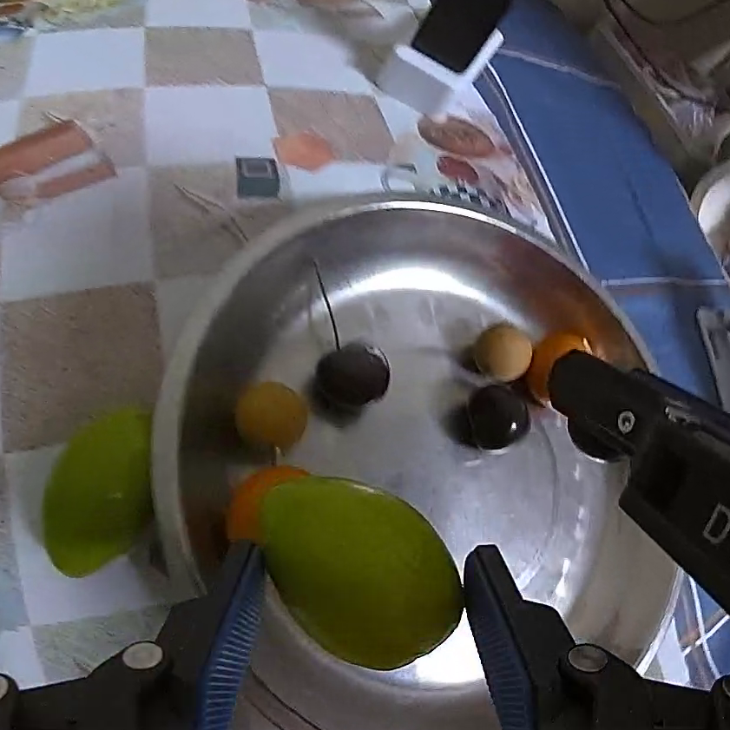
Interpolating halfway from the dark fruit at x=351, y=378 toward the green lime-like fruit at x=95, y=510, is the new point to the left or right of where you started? Left.
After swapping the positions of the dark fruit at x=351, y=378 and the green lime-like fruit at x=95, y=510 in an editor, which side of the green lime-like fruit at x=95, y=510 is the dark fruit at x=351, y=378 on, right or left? Left.
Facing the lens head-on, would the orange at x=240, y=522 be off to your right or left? Right.
